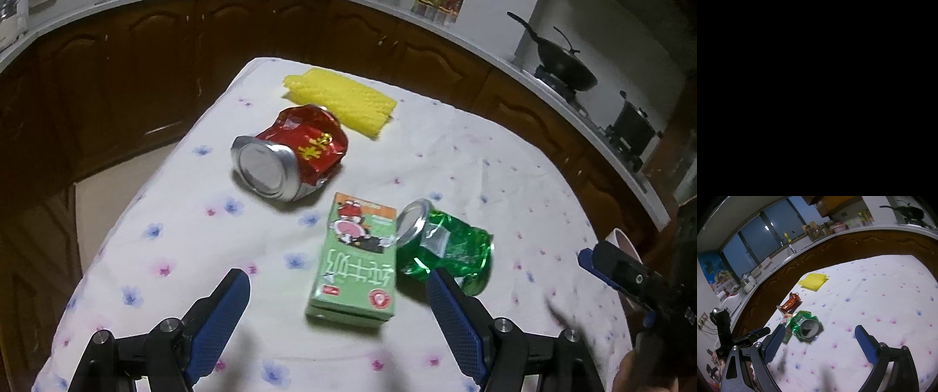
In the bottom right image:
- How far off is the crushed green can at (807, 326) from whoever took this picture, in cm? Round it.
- Maybe 21 cm.
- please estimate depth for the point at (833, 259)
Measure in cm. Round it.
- Maybe 133 cm.
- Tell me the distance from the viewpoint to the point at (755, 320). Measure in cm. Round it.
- About 77 cm.
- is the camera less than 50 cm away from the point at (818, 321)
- Yes.
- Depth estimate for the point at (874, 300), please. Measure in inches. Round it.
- Its depth is about 8 in.
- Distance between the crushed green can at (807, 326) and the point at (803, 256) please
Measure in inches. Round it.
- It's about 48 in.
